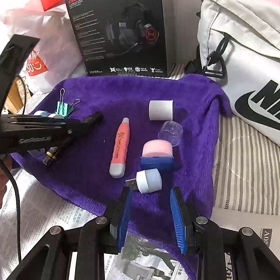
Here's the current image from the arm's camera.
[INFO] the pink block @ 157,153–the spot at pixel 86,67 distance: 0.32 metres
[INFO] nearer of the pink pen @ 119,148 and the spot at pixel 266,223: the spot at pixel 266,223
[INFO] depth to the pink block @ 157,153: 0.16 metres
[INFO] closer: the spot at pixel 110,139 or the small white plug @ 149,181: the small white plug @ 149,181
[INFO] the spot at pixel 188,171 observed depth: 0.16 metres
[INFO] the spot at pixel 260,51 observed depth: 0.12 metres
[INFO] the spot at pixel 86,67 camera distance: 0.35 metres
[INFO] camera range to the spot at pixel 181,118: 0.21 metres
